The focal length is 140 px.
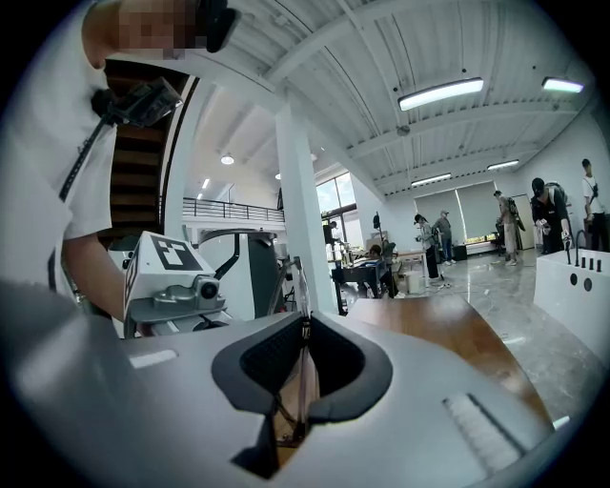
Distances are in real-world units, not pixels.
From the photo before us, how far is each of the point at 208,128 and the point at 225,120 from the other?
0.620 meters

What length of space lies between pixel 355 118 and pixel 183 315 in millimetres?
2662

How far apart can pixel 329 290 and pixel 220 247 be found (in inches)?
36.73

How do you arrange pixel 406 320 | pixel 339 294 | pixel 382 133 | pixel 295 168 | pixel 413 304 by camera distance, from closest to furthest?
1. pixel 406 320
2. pixel 413 304
3. pixel 295 168
4. pixel 339 294
5. pixel 382 133

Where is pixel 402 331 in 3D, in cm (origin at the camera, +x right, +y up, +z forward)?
(36.2, -34.0, 43.5)

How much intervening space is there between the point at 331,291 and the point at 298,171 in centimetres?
102.4

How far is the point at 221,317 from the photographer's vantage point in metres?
0.130

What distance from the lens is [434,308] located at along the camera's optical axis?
508 millimetres

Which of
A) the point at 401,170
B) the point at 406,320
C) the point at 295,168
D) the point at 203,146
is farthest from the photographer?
the point at 203,146

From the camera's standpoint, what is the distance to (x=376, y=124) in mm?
1798

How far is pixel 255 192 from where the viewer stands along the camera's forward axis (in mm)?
6904

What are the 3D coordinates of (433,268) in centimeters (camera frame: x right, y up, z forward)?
(284.3, -60.3, 261.1)

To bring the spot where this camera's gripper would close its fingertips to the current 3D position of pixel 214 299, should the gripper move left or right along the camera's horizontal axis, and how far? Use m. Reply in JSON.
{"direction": "left", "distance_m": 0.090}

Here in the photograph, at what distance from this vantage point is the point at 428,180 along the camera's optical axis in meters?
3.108

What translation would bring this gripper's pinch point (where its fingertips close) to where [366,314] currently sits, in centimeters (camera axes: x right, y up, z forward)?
(30.5, -31.1, 54.3)

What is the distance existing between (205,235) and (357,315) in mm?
1185

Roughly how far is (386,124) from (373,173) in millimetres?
1786

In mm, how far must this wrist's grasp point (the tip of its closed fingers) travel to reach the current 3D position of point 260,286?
1166

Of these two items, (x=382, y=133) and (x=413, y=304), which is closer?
(x=413, y=304)

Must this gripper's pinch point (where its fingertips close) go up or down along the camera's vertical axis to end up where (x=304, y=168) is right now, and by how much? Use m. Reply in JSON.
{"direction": "up", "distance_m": 0.681}

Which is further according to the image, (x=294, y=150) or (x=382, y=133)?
(x=382, y=133)

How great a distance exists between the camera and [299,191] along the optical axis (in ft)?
3.592

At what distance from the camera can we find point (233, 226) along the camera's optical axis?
600.9 cm

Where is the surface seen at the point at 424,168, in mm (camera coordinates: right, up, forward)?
(3135, 1961, 2963)

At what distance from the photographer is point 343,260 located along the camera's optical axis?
1637 mm

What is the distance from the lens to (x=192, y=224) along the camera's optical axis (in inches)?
184.25

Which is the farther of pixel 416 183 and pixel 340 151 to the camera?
pixel 416 183
